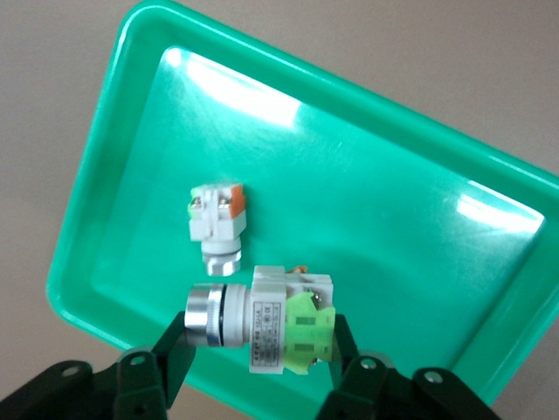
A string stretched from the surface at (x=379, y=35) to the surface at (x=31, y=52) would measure 25.3 cm.
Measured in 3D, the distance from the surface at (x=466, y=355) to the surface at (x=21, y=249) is 37.1 cm.
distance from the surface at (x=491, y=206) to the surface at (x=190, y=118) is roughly 21.9 cm
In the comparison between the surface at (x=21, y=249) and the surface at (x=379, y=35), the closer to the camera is the surface at (x=379, y=35).
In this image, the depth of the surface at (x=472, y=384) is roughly 24.3 cm.
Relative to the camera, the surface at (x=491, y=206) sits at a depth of 22.9 cm.
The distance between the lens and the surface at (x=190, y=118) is 24.4 cm.
